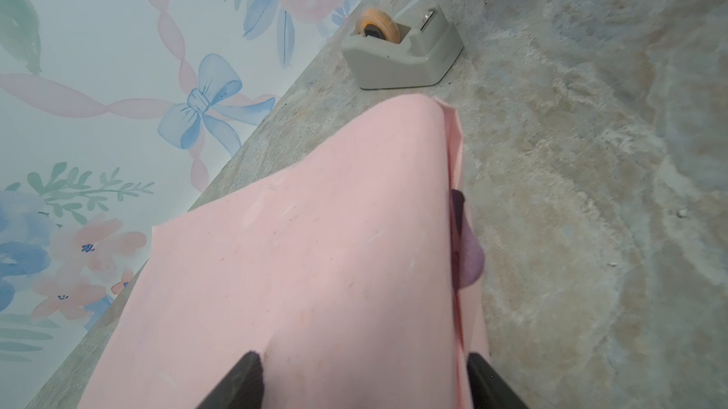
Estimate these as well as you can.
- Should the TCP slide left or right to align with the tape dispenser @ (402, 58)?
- Relative to the end effector, the tape dispenser @ (402, 58) falls on the right.
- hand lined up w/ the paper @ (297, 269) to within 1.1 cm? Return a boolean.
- false
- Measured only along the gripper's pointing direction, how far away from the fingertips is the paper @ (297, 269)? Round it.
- Along where the gripper points, the separation between its tips and the paper @ (297, 269) is 3 cm.
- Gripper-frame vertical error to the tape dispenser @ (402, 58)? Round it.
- To bring the jaws onto the tape dispenser @ (402, 58) vertically in the wrist view, the gripper should travel 7 cm up.
